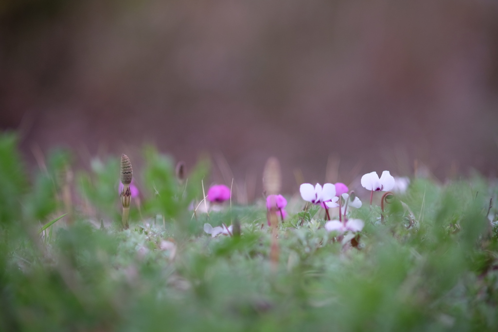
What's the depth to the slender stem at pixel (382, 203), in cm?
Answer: 37.0 cm
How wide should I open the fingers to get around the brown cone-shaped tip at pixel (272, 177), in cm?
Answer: 0.9 cm
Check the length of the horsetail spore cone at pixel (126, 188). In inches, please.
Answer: 1.7 in
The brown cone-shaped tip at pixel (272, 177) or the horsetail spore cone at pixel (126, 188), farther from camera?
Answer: the horsetail spore cone
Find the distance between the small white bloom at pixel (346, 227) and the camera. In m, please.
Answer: 0.337 m
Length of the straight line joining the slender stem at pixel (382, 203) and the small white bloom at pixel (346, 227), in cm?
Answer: 4.5 cm
